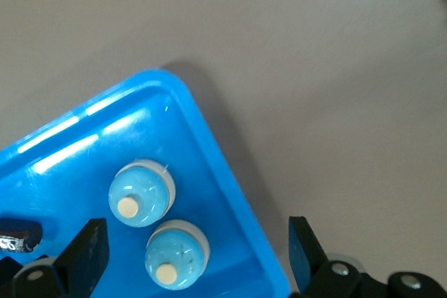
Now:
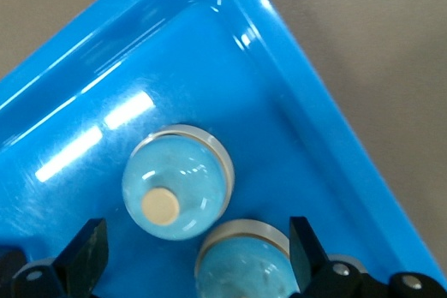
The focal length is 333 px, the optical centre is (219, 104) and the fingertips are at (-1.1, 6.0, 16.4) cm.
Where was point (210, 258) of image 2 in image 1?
[155, 239]
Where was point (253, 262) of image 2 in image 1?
[178, 245]
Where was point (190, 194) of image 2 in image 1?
[146, 202]
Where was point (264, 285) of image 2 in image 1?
[181, 257]
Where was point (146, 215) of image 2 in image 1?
[119, 211]
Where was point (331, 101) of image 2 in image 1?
[224, 162]
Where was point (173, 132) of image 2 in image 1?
[141, 164]
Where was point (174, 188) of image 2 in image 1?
[137, 198]
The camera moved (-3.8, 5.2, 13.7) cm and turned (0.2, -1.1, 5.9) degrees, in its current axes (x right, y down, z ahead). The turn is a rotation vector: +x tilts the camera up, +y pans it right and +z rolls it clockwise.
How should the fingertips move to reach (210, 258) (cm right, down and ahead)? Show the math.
In image 1: (155, 239)
Lens distortion: small
With the camera's turn undone = (155, 239) rotated by (-0.2, 1.1, -5.9) degrees = (176, 245)
Disparity in x = 176 − 210 = -34 px
Pixels from centre = 176 − 219 = -43 px
Depth = (focal length × move right − pixels from centre × move ahead) ÷ disparity = (333 × (-3.8) − (-43) × 13.7) ÷ (-34) = (-1265.4 − (-589.1)) ÷ (-34) = -676.3 ÷ (-34) = 19.9 cm
Right of the camera = (x − centre x) × depth ÷ focal length = (210 − 219) × 19.9 ÷ 333 = -0.5 cm
Down from the camera = (y − centre y) × depth ÷ focal length = (258 − 104) × 19.9 ÷ 333 = 9.2 cm
From the fingertips = (right, down, depth) − fingertips = (-0.5, 9.2, 19.9) − (-1.1, 6.0, 16.4) = (0.6, 3.2, 3.5) cm
Between the fingers? no
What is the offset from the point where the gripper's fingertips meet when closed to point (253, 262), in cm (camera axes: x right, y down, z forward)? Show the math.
In image 1: (178, 245)
Lens distortion: small
With the camera's turn undone = (178, 245) rotated by (-0.2, 1.1, -5.9) degrees = (199, 249)
Disparity in x = 199 − 253 = -54 px
Pixels from centre = 199 − 219 = -20 px
Depth = (focal length × move right − pixels from centre × move ahead) ÷ disparity = (333 × (-3.8) − (-20) × 13.7) ÷ (-54) = (-1265.4 − (-274)) ÷ (-54) = -991.4 ÷ (-54) = 18.4 cm
Right of the camera = (x − centre x) × depth ÷ focal length = (253 − 219) × 18.4 ÷ 333 = 1.9 cm
Down from the camera = (y − centre y) × depth ÷ focal length = (262 − 104) × 18.4 ÷ 333 = 8.7 cm
From the fingertips = (right, down, depth) − fingertips = (1.9, 8.7, 18.4) − (-1.1, 6.0, 16.4) = (3.0, 2.7, 2.0) cm
Between the fingers? no
